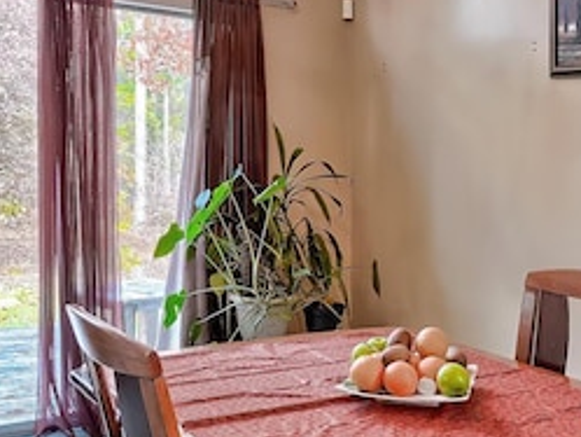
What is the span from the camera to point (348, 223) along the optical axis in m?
4.45

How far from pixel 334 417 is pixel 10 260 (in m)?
2.53

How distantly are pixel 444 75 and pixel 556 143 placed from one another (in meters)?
0.81

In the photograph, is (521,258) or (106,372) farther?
(521,258)

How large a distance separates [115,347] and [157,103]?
9.24ft

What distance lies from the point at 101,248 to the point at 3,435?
0.97 m

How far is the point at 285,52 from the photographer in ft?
14.0

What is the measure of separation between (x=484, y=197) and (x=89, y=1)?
6.57 feet

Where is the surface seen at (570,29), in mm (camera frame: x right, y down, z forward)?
(1094, -739, 2878)

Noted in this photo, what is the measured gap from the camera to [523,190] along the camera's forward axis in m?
3.18

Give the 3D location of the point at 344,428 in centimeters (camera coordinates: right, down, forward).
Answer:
(11, 43, 158)

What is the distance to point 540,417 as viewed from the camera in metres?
1.60

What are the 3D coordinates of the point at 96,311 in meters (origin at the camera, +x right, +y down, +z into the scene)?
(-0.88, 0.43, 3.78)

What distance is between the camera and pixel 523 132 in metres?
3.17

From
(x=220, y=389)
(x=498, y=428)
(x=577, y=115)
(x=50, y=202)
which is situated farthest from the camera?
(x=50, y=202)

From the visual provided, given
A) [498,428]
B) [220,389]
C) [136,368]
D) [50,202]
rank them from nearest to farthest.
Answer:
[136,368] → [498,428] → [220,389] → [50,202]

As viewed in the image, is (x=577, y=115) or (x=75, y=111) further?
(x=75, y=111)

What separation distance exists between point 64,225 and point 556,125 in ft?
7.23

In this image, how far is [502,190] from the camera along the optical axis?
130 inches

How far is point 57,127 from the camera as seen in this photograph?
11.9 ft

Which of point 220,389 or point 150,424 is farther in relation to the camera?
point 220,389

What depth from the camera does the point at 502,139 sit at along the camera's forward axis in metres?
3.29

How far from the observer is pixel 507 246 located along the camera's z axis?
10.8ft
